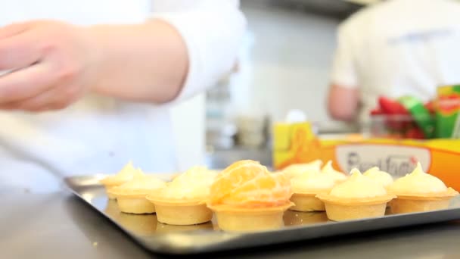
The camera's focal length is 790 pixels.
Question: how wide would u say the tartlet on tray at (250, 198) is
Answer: Edge to edge, the tartlet on tray at (250, 198) spans 6.7 cm.

